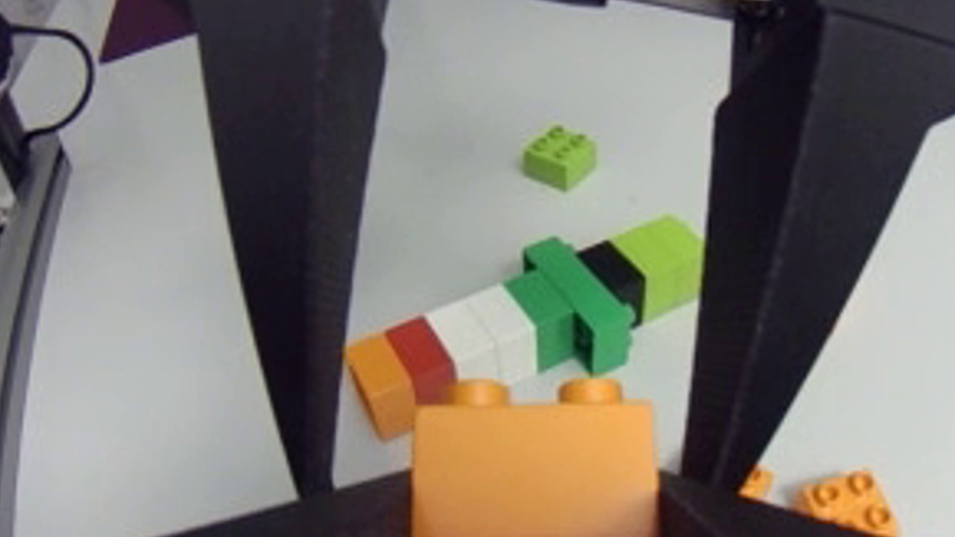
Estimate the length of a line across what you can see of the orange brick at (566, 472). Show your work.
True span: about 3.3 cm
Opposite edges: (413, 472), (656, 472)
Apparent span = 656 - 413 = 243 px
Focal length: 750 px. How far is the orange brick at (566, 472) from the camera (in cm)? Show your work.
Distance from the camera = focal length * true span / apparent span = 750 * 3.3 / 243 = 10.2 cm
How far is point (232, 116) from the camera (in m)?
0.09
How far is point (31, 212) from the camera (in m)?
0.39
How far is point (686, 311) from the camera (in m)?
0.36
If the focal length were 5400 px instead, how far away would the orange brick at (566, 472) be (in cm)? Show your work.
Distance from the camera = focal length * true span / apparent span = 5400 * 3.3 / 243 = 73.3 cm
